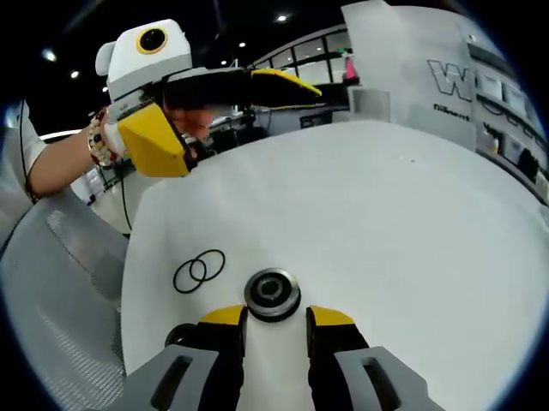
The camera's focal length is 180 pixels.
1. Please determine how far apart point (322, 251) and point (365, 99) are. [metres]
My estimate is 1.737 m.
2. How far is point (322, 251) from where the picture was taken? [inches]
It's 6.9 in away.
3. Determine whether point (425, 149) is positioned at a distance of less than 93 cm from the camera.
yes
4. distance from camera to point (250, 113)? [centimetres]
Estimated at 71.1 cm.
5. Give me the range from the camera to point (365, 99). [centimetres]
Roughly 124.9 cm.
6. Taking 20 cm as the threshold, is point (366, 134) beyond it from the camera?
yes
